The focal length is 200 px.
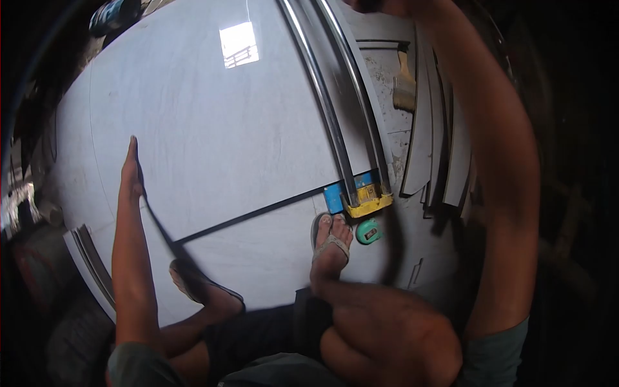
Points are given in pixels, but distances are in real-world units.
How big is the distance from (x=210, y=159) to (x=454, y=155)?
59.1 centimetres

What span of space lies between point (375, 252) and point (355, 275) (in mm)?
90

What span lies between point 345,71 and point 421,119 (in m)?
0.243

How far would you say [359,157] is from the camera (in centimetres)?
42.6

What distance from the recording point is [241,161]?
1.271 feet

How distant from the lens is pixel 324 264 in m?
0.463

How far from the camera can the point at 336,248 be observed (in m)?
0.472

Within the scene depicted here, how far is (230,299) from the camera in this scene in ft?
1.604

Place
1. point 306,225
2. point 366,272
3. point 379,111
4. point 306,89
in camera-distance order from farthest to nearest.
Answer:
point 366,272 → point 306,225 → point 379,111 → point 306,89

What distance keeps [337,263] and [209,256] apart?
344mm

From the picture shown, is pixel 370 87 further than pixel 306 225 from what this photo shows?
No

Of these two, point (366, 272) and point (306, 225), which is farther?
point (366, 272)

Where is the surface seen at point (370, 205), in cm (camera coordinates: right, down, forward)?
(13.5, -0.5, 39.7)

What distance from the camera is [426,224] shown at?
570 millimetres

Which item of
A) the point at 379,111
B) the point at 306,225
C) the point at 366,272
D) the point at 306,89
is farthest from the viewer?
the point at 366,272

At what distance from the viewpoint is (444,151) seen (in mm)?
470

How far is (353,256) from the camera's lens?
550 millimetres

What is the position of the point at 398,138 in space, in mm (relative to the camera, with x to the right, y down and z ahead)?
(250, -187, 465)

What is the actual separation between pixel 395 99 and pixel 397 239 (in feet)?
1.337

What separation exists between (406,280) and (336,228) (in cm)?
39.8

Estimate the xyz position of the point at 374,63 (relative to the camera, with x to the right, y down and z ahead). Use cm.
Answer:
(18.1, -37.6, 39.0)

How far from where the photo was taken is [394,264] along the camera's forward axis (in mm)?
595

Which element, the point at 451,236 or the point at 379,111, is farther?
the point at 451,236
